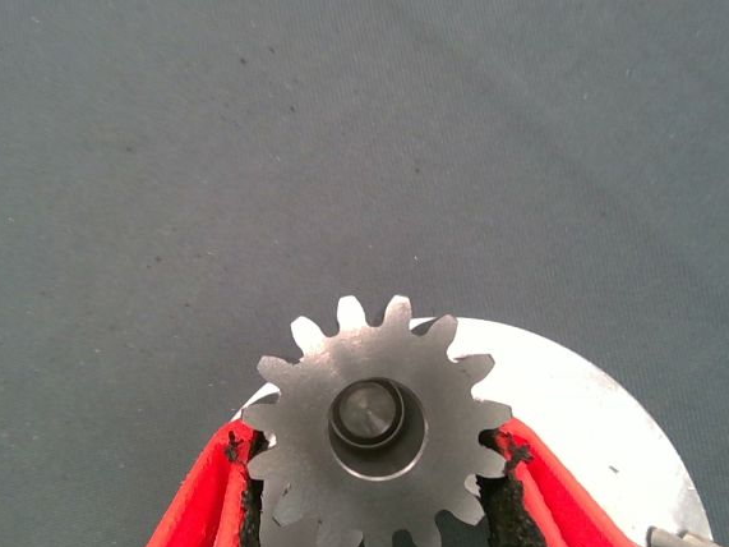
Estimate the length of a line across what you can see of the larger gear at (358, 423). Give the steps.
Physical size: about 3.6 cm
Opposite edges: (277, 397), (501, 471)
Size in pixels = sqrt((501 - 277)^2 + (471 - 397)^2) = 236 px
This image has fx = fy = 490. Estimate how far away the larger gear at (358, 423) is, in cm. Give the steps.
Distance = focal length * physical size / size in pixels = 490 * 3.6 / 236 = 7.5 cm
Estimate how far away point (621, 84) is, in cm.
14.1
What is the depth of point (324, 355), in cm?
7.6
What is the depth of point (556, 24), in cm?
14.1
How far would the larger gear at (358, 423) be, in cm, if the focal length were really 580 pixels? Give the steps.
Distance = focal length * physical size / size in pixels = 580 * 3.6 / 236 = 8.8 cm
